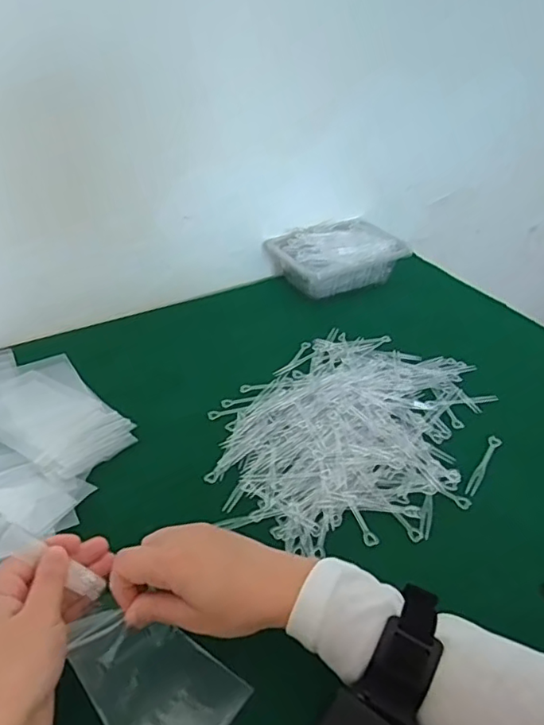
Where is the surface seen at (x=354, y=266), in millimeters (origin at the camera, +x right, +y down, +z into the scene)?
(109, -126, 746)

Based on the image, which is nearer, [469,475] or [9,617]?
[9,617]

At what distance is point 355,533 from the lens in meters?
0.474

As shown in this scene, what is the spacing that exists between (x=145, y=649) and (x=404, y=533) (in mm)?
224

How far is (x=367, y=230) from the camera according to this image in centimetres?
80.0

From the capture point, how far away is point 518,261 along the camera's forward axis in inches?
45.10

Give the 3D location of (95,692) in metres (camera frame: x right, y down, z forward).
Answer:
(-0.110, 0.206, 0.353)

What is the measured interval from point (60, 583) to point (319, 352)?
0.402 metres

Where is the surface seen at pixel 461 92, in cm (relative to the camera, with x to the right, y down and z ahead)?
(33.4, -47.6, 99.6)

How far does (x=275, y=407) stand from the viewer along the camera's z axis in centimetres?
59.6

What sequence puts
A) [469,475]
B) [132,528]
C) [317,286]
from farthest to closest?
[317,286], [469,475], [132,528]

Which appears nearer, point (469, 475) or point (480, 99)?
point (469, 475)

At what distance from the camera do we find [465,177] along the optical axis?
3.424ft

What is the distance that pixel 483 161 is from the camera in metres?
1.019

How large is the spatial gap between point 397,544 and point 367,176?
0.608 meters

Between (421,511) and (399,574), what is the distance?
0.063 meters

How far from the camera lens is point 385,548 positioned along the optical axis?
46.7 cm

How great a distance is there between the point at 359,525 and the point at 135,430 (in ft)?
0.791

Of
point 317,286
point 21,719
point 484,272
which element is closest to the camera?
point 21,719

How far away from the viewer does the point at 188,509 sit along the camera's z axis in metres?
0.497

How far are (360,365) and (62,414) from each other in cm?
32.6

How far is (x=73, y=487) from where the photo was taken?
0.506m

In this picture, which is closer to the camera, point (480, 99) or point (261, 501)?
point (261, 501)
